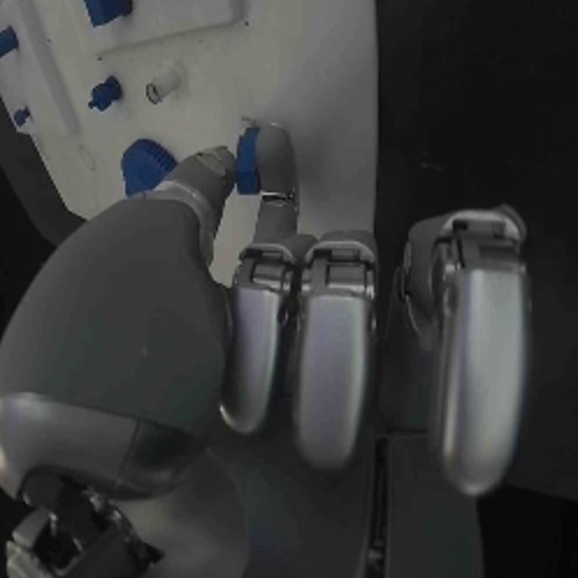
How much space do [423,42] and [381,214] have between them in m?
0.063

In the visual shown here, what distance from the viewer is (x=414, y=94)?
0.101 meters

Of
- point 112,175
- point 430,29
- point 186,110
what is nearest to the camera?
point 430,29

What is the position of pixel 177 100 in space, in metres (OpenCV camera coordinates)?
(-0.056, -0.077, 0.143)

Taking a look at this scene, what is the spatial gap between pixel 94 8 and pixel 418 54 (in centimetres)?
13.2

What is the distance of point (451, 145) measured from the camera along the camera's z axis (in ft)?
0.352

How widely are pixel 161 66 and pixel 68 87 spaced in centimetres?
11.3

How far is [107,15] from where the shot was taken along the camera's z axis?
0.317 feet

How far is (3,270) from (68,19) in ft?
4.609

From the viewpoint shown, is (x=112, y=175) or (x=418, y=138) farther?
(x=112, y=175)

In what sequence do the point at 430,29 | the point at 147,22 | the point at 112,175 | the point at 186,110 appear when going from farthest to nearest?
1. the point at 112,175
2. the point at 186,110
3. the point at 147,22
4. the point at 430,29

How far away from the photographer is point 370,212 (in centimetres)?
13.8

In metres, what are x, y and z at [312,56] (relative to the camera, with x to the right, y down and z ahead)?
(0.011, -0.065, 0.102)

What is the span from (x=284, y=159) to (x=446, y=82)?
0.210 feet

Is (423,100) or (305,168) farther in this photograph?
(305,168)

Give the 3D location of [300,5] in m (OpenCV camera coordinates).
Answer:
(0.008, -0.076, 0.091)

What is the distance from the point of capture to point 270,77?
114mm

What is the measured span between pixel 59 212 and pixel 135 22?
38.3cm

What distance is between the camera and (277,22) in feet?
0.319

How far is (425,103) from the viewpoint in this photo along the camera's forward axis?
0.102 metres

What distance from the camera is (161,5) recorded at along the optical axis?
10.1 centimetres

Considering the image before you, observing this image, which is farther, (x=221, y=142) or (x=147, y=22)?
(x=221, y=142)

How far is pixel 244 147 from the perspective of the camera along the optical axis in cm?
12.1
